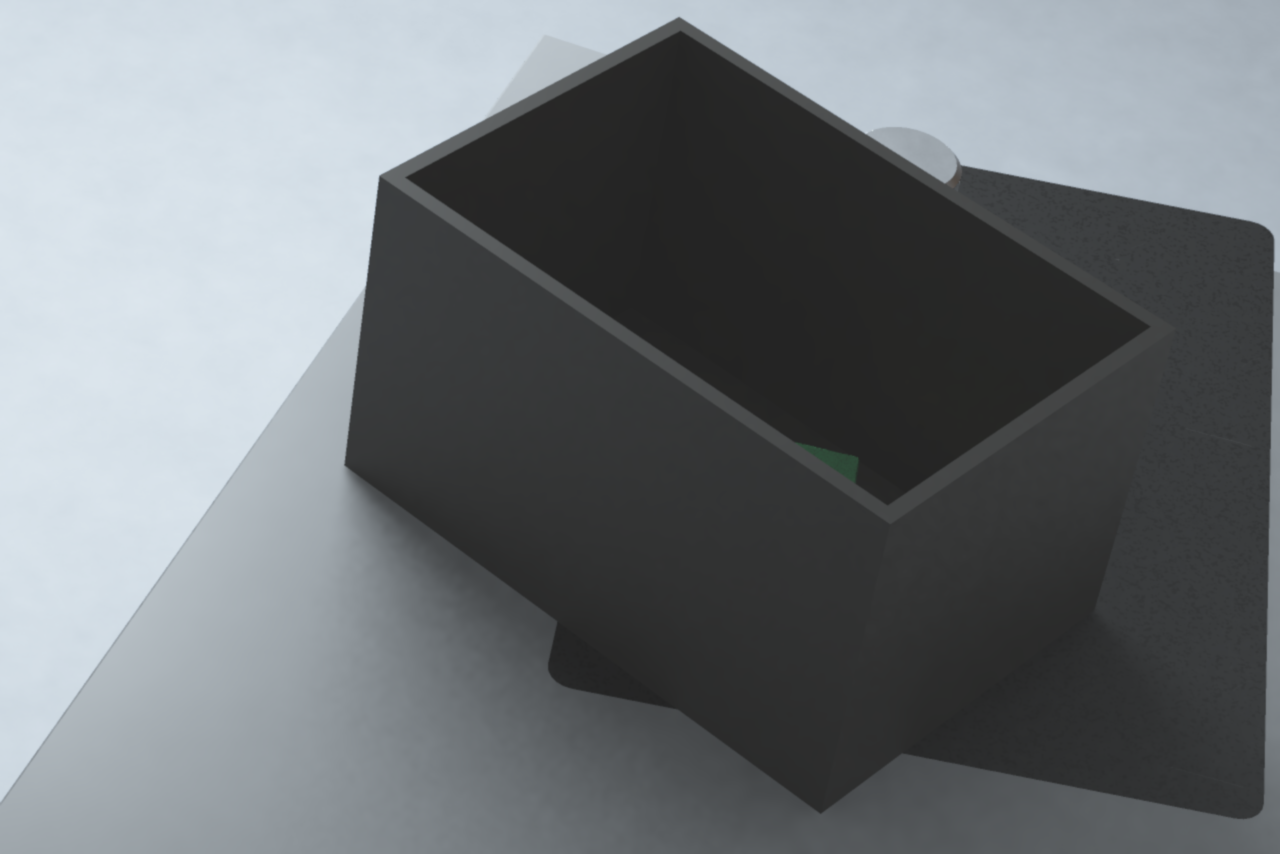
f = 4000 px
Operator: i need the depth for the spot at pixel (448, 150)
Round it.
Robot: 2.3m.
Operator: Give the 3D distance separating the spot at pixel (772, 226) and the spot at pixel (1119, 737). Round it.
Robot: 0.4m.
Operator: Please report the distance between the lens and the spot at pixel (1119, 737). Round it.
Robot: 2.3m.
